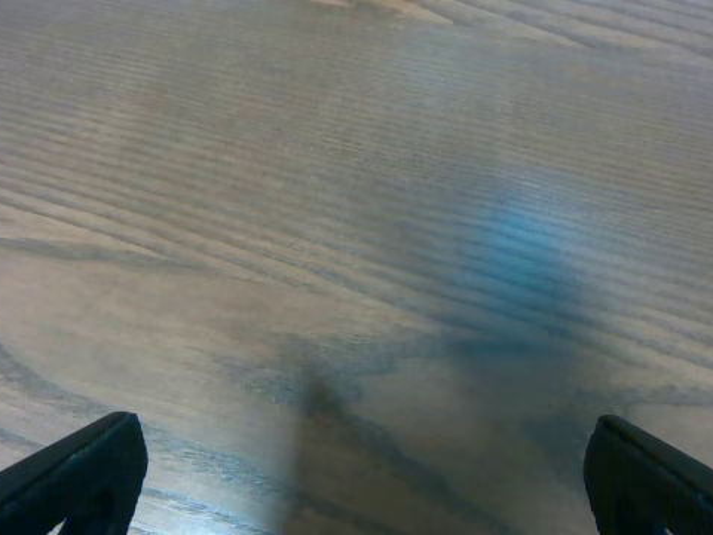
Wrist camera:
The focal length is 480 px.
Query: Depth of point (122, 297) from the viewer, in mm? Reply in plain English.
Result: Point (122, 297) lies at roughly 200 millimetres from the camera.
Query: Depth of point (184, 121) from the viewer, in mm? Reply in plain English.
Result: Point (184, 121) lies at roughly 240 millimetres from the camera.
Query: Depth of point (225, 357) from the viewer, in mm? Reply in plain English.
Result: Point (225, 357) lies at roughly 189 millimetres from the camera.
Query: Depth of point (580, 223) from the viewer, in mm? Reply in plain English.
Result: Point (580, 223) lies at roughly 213 millimetres from the camera.
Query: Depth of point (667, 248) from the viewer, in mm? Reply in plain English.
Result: Point (667, 248) lies at roughly 207 millimetres from the camera.
